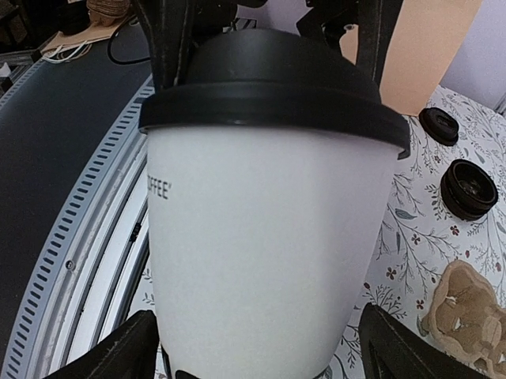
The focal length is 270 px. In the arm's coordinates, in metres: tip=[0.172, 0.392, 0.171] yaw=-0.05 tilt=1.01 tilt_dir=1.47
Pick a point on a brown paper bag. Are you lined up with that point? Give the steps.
Brown paper bag: at (431, 29)
Where the gripper would land, going straight down: (257, 325)
Error right in the picture ≈ 0.251 m
Error up in the picture ≈ 0.326 m
Picture right, in the arm's axes = (cos(yaw), sin(yaw)) = (cos(-0.05), sin(-0.05)) = (0.999, -0.050)
Picture up, in the arm's axes = (-sin(yaw), cos(yaw)) = (0.050, 0.999)
Move = error right · picture right + error up · picture up = 0.251 · (0.999, -0.050) + 0.326 · (0.050, 0.999) = (0.267, 0.313) m
New position = tip + move = (0.172, 0.392) + (0.267, 0.313) = (0.439, 0.705) m
Distance to move = √(0.267² + 0.313²) = 0.411 m
Lined up (within 0.02 m)? 0.411 ≥ 0.02, so no
